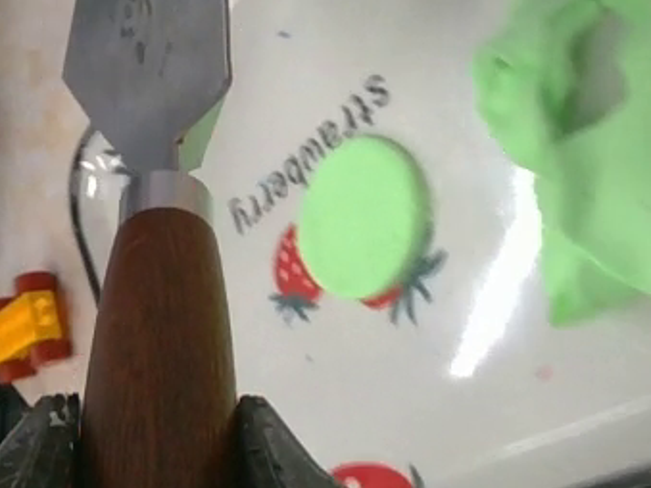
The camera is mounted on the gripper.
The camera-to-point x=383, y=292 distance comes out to 33.2 cm.
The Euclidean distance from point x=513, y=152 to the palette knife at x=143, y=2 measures 13.7 cm.
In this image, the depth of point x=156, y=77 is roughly 19.1 cm.
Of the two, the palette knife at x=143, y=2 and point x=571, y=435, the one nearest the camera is the palette knife at x=143, y=2.
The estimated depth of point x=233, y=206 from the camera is 39.7 cm.
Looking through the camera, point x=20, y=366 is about 56.7 cm away.
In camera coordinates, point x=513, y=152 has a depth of 28.0 cm.
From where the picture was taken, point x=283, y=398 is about 37.9 cm away.
